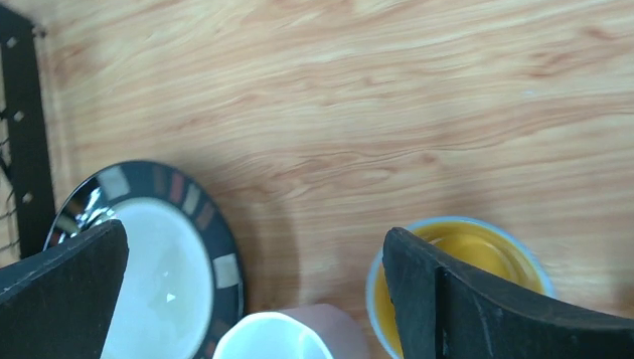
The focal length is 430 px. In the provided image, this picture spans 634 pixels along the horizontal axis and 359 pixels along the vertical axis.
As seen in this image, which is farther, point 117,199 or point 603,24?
point 117,199

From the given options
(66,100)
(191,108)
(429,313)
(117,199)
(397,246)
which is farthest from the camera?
(66,100)

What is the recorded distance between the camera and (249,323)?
0.836 feet

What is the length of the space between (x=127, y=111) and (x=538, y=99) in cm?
38.9

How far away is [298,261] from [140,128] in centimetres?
22.7

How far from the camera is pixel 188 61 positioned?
43.7 centimetres

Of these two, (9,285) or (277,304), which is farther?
(277,304)

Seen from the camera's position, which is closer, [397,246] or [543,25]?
[397,246]

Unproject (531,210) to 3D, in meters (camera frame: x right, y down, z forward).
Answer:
(0.150, 0.022, 0.321)

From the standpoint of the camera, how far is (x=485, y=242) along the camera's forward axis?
0.235m

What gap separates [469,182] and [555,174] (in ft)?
0.181

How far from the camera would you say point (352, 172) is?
1.197 ft

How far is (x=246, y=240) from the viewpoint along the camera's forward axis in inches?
15.22

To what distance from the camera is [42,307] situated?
8.9 centimetres

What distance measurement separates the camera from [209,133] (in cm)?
41.5

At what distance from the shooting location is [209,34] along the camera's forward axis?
43.3cm

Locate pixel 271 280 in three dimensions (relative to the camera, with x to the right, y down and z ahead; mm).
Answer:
(-41, 88, 374)

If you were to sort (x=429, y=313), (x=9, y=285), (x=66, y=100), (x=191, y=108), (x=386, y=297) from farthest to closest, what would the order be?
1. (x=66, y=100)
2. (x=191, y=108)
3. (x=386, y=297)
4. (x=429, y=313)
5. (x=9, y=285)

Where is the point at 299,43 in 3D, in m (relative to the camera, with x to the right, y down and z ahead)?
(-0.017, -0.125, 0.399)

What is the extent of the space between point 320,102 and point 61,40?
360 millimetres

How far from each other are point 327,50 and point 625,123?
225 mm

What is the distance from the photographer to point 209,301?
1.092ft
